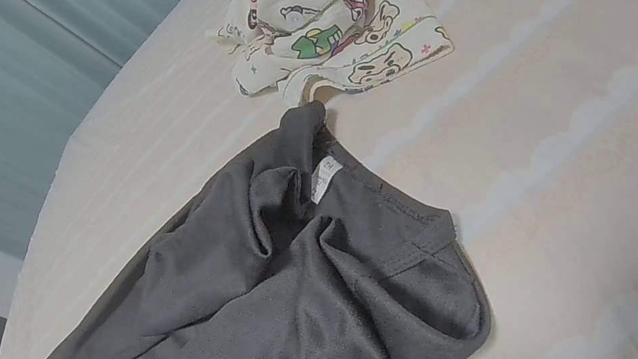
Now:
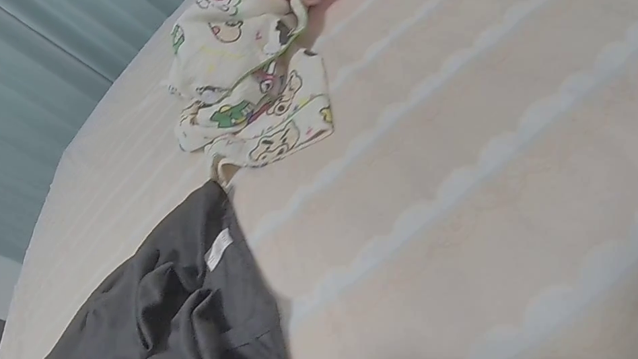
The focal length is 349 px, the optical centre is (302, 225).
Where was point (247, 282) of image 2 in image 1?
[381, 205]
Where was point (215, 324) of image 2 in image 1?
[348, 254]
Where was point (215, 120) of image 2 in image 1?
[296, 49]
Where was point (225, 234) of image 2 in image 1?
[330, 160]
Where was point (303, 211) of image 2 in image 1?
[441, 123]
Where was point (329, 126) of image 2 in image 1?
[449, 43]
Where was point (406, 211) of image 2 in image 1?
[580, 108]
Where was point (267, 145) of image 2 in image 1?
[367, 70]
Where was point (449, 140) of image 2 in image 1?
[601, 45]
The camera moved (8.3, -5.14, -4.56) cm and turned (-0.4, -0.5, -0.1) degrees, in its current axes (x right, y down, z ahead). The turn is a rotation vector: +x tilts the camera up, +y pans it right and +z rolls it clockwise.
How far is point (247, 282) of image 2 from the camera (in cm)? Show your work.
Match in image 1: (381, 205)
Lens distortion: small
Corrected for the turn = (381, 205) rotated by (0.4, 0.5, 0.1) degrees = (384, 203)
Parallax in x = 384 − 247 = 137 px
Pixels from centre = 384 − 302 = 82 px
Depth = (focal length × move right − pixels from centre × move ahead) / parallax = (349 × 8.3 − 82 × (-4.56)) / 137 = (2896.7 − (-373.92)) / 137 = 3270.62 / 137 = 23.9 cm
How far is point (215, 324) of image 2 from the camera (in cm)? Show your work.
Match in image 1: (348, 254)
Lens distortion: small
Corrected for the turn = (348, 254) rotated by (0.4, 0.5, 0.1) degrees = (351, 252)
Parallax in x = 351 − 215 = 136 px
Pixels from centre = 351 − 302 = 49 px
Depth = (focal length × move right − pixels from centre × move ahead) / parallax = (349 × 8.3 − 49 × (-4.56)) / 136 = (2896.7 − (-223.44)) / 136 = 3120.14 / 136 = 22.9 cm
